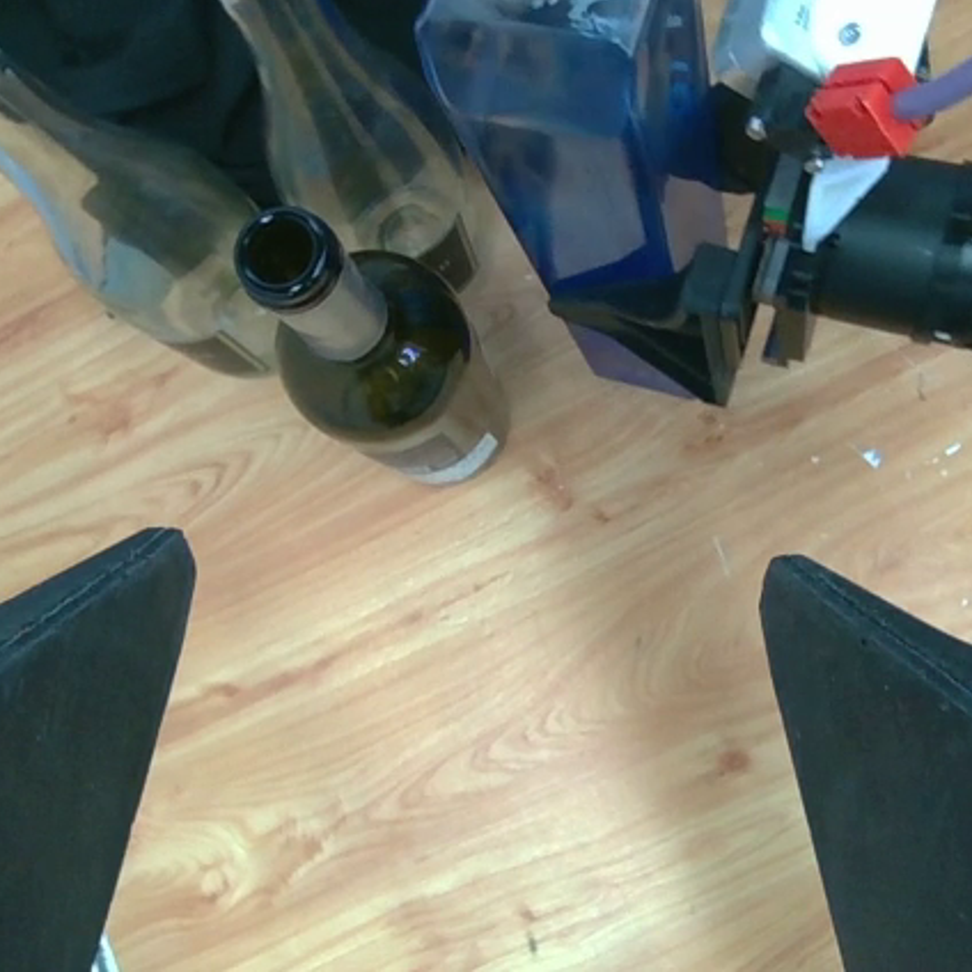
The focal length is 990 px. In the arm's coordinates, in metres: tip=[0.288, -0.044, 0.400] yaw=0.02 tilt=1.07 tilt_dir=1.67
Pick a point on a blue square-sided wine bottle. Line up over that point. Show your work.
Blue square-sided wine bottle: pixel (583, 124)
Spot straight below the gripper: (577, 604)
Error right in the picture ≈ 0.013 m
Error up in the picture ≈ 0.117 m
Picture right, in the arm's axes = (cos(yaw), sin(yaw)) = (cos(0.02), sin(0.02)) = (1.000, 0.020)
Picture up, in the arm's axes = (-sin(yaw), cos(yaw)) = (-0.020, 1.000)
Move = error right × picture right + error up × picture up = 0.013 × (1.000, 0.020) + 0.117 × (-0.020, 1.000) = (0.011, 0.117) m
Goal = tip + move = (0.288, -0.044) + (0.011, 0.117) = (0.299, 0.073) m
Length of the move = √(0.011² + 0.117²) = 0.118 m
Already lined up (within 0.02 m)? 0.118 ≥ 0.02, so no
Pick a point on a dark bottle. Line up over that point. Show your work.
Dark bottle: pixel (379, 342)
Spot straight below the gripper: (577, 604)
Error right in the picture ≈ -0.058 m
Error up in the picture ≈ 0.082 m
Picture right, in the arm's axes = (cos(yaw), sin(yaw)) = (cos(0.02), sin(0.02)) = (1.000, 0.020)
Picture up, in the arm's axes = (-sin(yaw), cos(yaw)) = (-0.020, 1.000)
Move = error right × picture right + error up × picture up = -0.058 × (1.000, 0.020) + 0.082 × (-0.020, 1.000) = (-0.060, 0.081) m
Goal = tip + move = (0.288, -0.044) + (-0.060, 0.081) = (0.228, 0.037) m
Length of the move = √((-0.060)² + 0.081²) = 0.101 m
Already lined up (within 0.02 m)? 0.101 ≥ 0.02, so no
